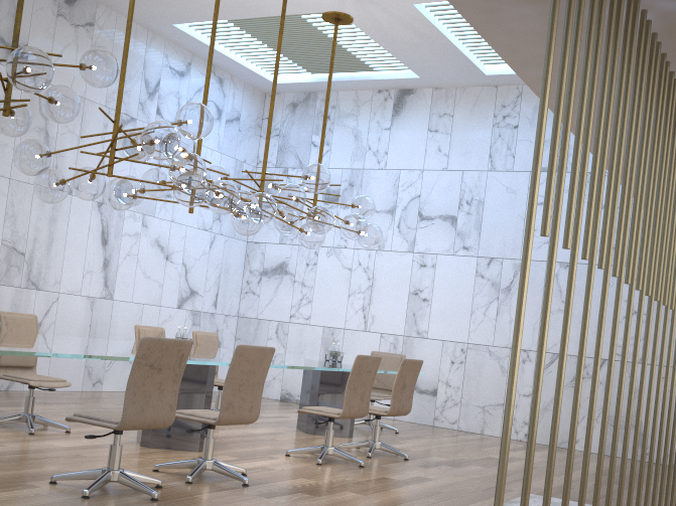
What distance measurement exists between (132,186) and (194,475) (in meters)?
2.68

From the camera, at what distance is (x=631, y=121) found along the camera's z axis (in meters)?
3.31

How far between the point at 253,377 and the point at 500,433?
684 centimetres

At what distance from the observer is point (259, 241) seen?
1468cm

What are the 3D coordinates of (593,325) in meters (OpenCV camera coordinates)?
(3.42, 0.97, 11.98)

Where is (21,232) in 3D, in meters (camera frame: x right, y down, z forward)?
(-3.78, -0.24, 10.61)

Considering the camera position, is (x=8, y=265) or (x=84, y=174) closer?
(x=84, y=174)

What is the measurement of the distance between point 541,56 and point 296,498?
3387 mm

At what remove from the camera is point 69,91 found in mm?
6592

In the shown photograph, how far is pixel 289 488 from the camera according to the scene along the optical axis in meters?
6.34

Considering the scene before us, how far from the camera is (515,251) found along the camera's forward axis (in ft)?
41.4

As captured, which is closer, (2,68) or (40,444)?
(40,444)

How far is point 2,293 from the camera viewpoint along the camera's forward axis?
409 inches

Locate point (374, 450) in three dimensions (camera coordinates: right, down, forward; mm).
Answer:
(357, 1944, 8717)

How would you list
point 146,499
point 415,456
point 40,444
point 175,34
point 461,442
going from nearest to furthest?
point 146,499
point 40,444
point 415,456
point 461,442
point 175,34

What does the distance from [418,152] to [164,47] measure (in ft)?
13.1

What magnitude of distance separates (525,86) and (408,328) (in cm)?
386

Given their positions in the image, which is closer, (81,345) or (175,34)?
(81,345)

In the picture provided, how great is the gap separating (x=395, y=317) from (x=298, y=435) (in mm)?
4014

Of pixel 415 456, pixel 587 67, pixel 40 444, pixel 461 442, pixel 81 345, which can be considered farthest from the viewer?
pixel 461 442

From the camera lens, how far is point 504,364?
12.5 metres

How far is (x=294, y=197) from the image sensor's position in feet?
29.5

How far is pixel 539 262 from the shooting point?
12.4m
